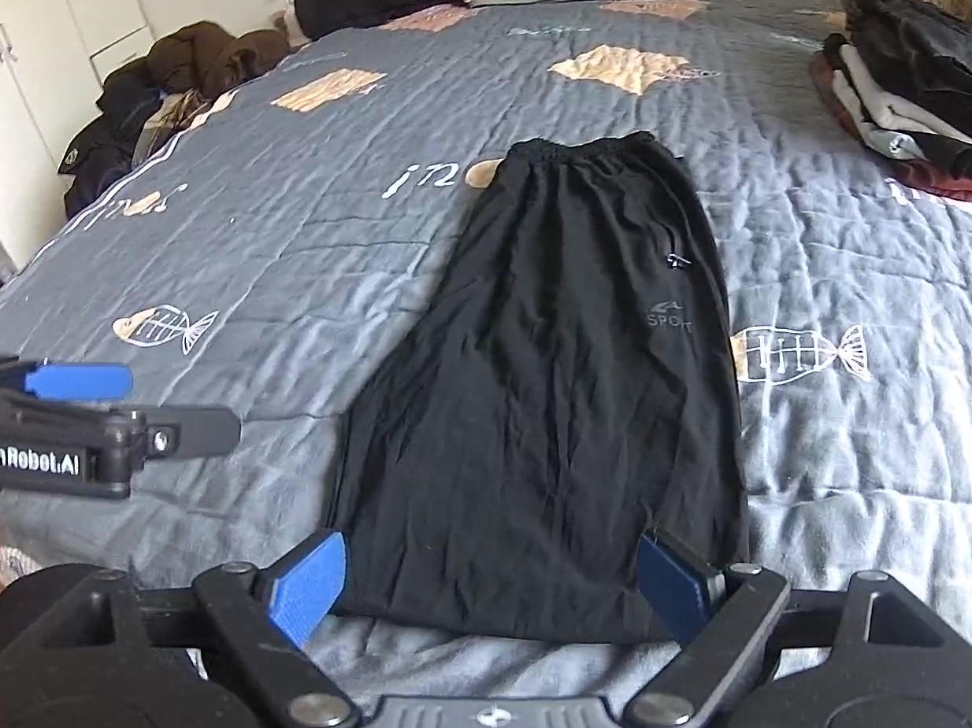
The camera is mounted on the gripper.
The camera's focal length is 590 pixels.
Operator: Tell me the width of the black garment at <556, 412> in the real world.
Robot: 25.4 cm
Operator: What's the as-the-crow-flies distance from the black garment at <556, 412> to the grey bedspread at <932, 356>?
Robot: approx 29.0 cm
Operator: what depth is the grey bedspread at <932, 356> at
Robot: Close to 34.5 cm.
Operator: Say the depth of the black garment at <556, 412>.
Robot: Around 36.1 cm.
